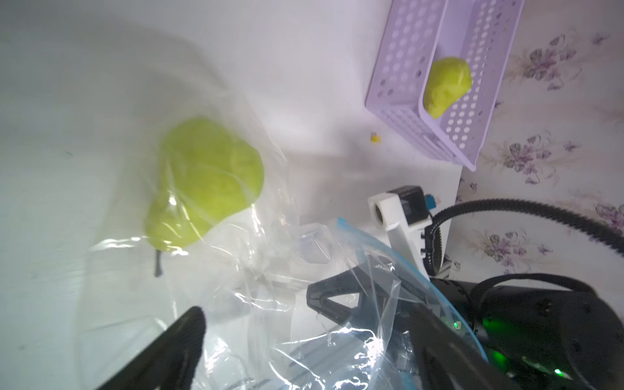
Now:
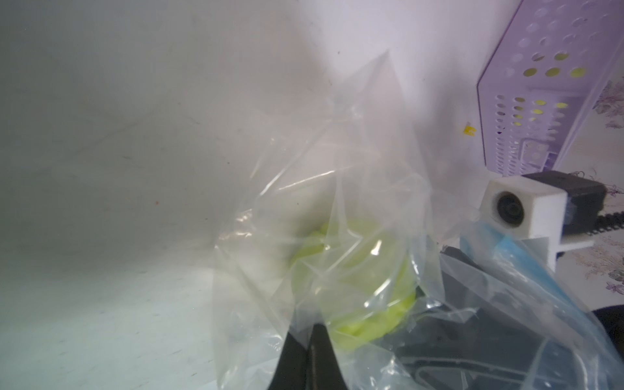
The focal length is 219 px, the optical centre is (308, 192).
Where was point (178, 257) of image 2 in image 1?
[136, 274]
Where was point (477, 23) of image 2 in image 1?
[337, 72]
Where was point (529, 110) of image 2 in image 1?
[403, 116]
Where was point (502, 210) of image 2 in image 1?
moved
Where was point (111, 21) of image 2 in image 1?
[76, 174]
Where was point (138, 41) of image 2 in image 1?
[89, 177]
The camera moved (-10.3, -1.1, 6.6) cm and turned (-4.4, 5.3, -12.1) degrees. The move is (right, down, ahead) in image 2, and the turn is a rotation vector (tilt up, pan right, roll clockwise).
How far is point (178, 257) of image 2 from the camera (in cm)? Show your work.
Match in image 1: (136, 274)
Lens distortion: small
Without the rotation = (136, 274) rotated by (4.4, -5.3, 12.1) degrees = (92, 219)
Disparity in x = 92 - 178 = -86 px
Pixels from centre = 92 - 308 = -216 px
Depth = (focal length * move right - pixels from centre * move ahead) / disparity = (219 * (-10.3) - (-216) * 6.6) / (-86) = (-2255.7 - (-1425.6)) / (-86) = -830.1 / (-86) = 9.7 cm
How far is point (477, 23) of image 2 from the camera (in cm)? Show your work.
Match in image 1: (337, 72)
Lens distortion: small, but non-square pixels can throw off triangulation
Depth ≈ 18.5 cm
